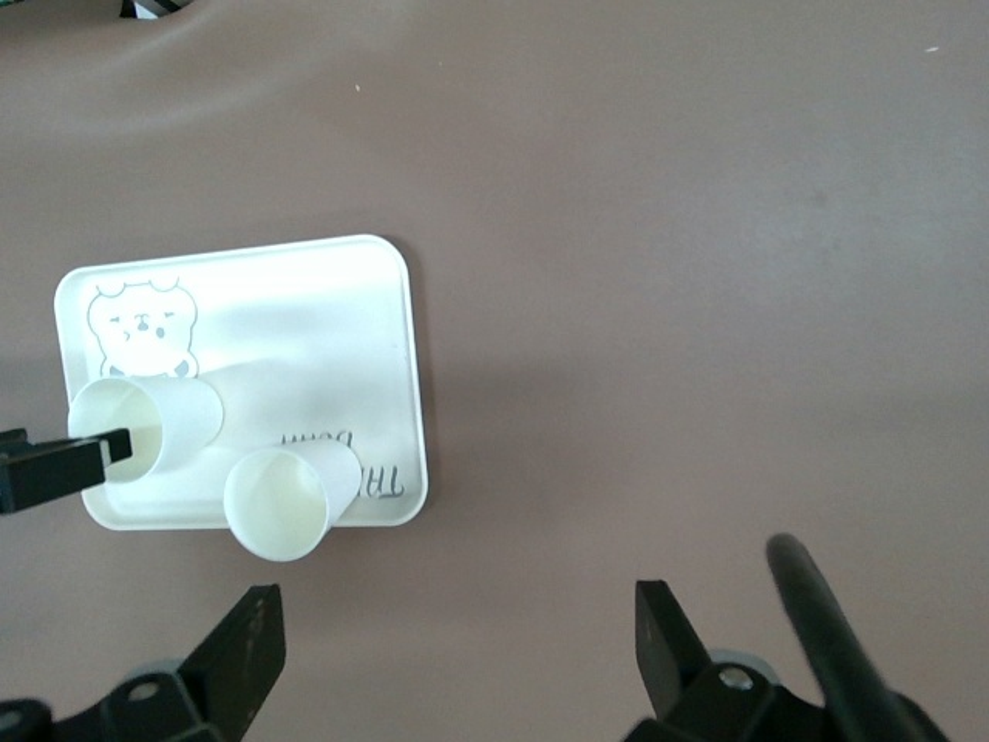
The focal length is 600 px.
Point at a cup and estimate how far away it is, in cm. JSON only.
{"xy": [173, 416], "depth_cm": 44.4}
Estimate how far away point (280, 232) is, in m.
0.459
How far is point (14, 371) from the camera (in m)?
0.518
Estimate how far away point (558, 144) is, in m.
0.417
